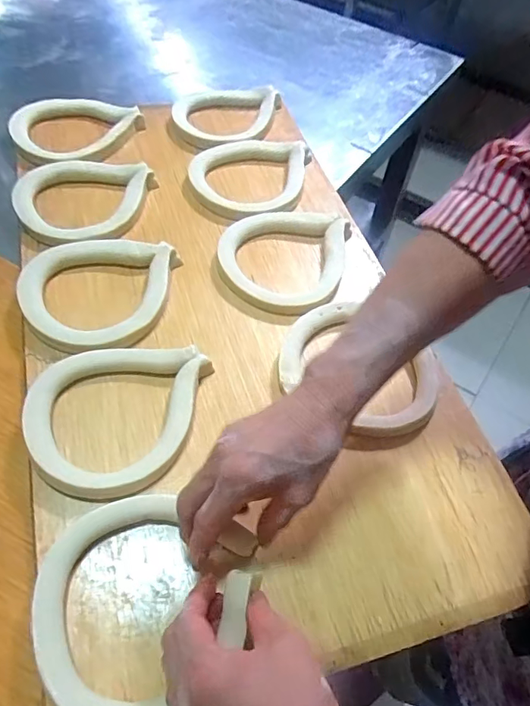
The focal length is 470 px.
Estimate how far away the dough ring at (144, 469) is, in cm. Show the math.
Edge pixels: (21, 420), (192, 420)
Real size ≈ 15.1 cm
Apparent size = 192 - 21 = 171 px
Depth = focal length · real size / apparent size = 470 · 15.1 / 171 = 41.5 cm
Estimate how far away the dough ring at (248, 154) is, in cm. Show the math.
Edge pixels: (188, 183), (309, 162)
Real size ≈ 16.0 cm
Apparent size = √((309 - 188)² + (183 - 162)²) = 123 px
Depth = focal length · real size / apparent size = 470 · 16.0 / 123 = 61.1 cm
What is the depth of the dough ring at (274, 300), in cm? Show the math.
Edge pixels: (216, 261), (345, 261)
Real size ≈ 14.9 cm
Apparent size = 345 - 216 = 129 px
Depth = focal length · real size / apparent size = 470 · 14.9 / 129 = 54.3 cm
